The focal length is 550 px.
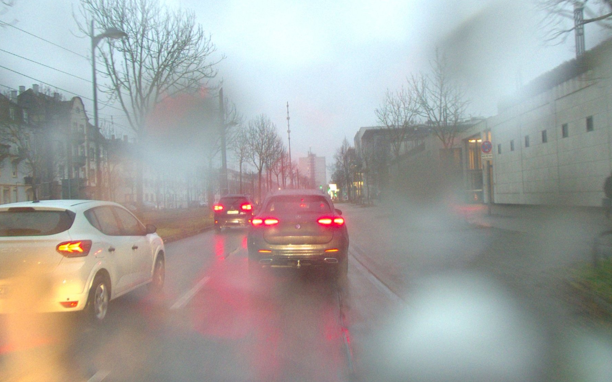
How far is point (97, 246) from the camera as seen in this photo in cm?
658

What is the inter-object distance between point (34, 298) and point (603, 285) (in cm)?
665

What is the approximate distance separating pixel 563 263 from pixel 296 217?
15.8 feet

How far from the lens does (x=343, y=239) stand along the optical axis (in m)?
9.34

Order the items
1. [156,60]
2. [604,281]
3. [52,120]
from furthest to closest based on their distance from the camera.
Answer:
[52,120]
[156,60]
[604,281]

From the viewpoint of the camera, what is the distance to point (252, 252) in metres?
9.26

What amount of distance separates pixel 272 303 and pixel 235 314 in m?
0.62

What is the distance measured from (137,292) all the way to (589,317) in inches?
226

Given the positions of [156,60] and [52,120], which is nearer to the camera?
[156,60]

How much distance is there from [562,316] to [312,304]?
13.0 ft

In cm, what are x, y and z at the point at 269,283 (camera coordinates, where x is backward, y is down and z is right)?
(-920, 147, -62)

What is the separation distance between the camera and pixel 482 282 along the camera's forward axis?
875cm

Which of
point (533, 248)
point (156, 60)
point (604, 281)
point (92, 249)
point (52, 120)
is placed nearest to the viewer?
point (92, 249)

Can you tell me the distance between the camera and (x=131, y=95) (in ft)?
65.5

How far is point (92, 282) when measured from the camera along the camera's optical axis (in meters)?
6.24

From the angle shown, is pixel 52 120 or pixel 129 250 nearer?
pixel 129 250

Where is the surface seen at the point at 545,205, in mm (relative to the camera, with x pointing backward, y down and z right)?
(-28245, 727, 12278)

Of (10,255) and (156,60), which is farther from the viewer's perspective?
(156,60)

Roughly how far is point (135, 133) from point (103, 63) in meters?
3.75

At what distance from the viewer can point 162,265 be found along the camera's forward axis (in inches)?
349

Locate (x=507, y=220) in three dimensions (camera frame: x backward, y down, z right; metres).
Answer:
(-26.40, 1.35, 9.63)

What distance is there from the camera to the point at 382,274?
9.31 meters

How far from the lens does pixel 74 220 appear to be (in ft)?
20.6
